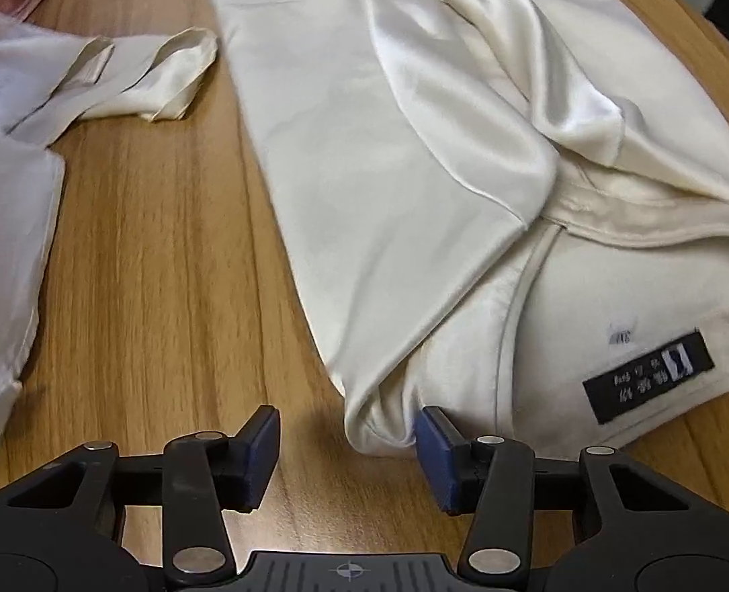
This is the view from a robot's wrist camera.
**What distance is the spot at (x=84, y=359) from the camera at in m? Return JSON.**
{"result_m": 0.207}

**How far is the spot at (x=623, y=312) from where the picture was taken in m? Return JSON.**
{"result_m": 0.158}

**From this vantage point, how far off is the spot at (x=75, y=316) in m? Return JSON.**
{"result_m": 0.218}

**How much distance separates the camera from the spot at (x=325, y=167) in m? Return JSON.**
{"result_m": 0.209}

